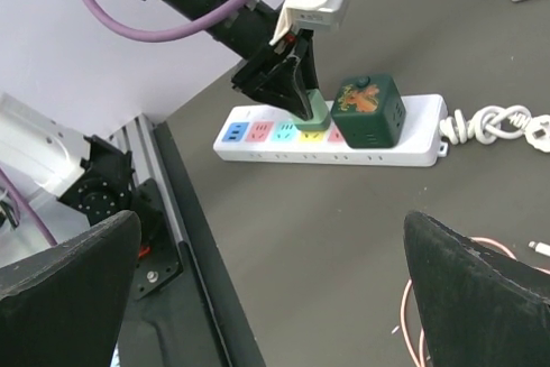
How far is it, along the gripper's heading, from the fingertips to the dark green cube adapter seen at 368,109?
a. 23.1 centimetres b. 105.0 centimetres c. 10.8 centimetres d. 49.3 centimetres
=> a. 23.1 centimetres
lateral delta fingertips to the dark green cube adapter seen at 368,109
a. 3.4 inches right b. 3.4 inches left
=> a. 3.4 inches right
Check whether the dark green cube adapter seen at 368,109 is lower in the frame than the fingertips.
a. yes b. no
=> b. no
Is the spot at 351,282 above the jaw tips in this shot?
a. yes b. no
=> b. no
